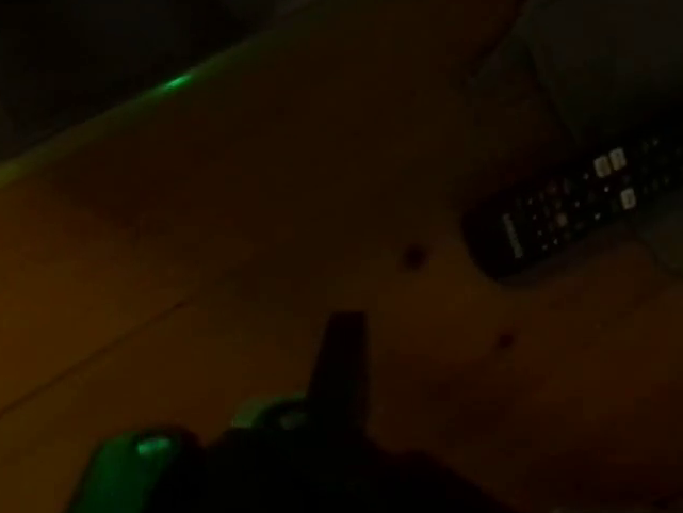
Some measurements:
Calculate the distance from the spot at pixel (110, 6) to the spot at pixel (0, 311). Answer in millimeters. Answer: 882
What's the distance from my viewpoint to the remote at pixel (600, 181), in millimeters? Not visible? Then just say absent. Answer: 394
